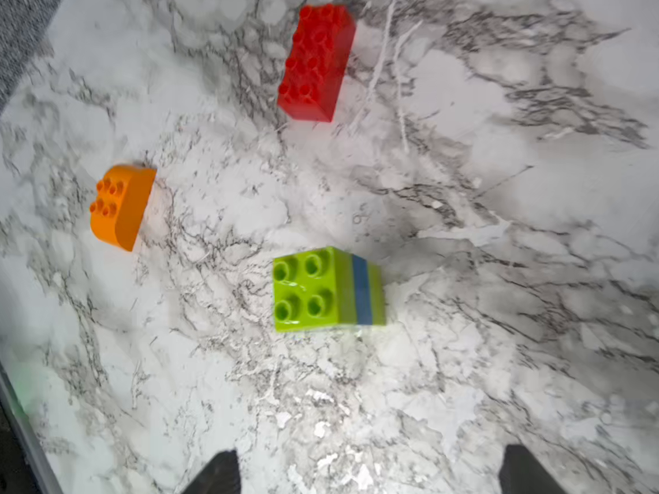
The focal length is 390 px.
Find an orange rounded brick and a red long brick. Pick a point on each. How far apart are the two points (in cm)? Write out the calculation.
Orange rounded brick: at (122, 205), depth ≈ 29.4 cm
Red long brick: at (316, 62), depth ≈ 23.7 cm
Gap across the image ≈ 17.2 cm
Depth gap = 29.4 - 23.7 = 5.7 cm
Distance = √(gap across the image² + depth gap²) = √(17.2² + 5.7²) = 18.1 cm
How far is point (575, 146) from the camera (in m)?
0.193
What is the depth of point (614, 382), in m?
0.170
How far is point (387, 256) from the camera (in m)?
0.222
